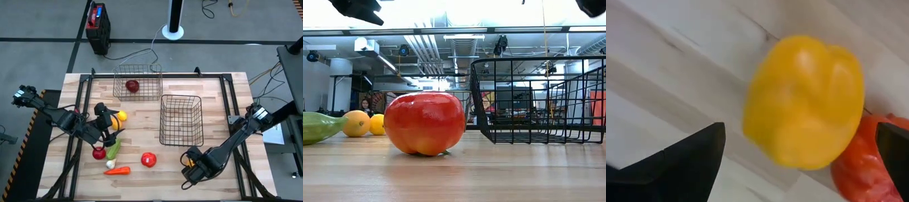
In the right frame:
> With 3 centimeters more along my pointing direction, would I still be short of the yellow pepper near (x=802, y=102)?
Nope.
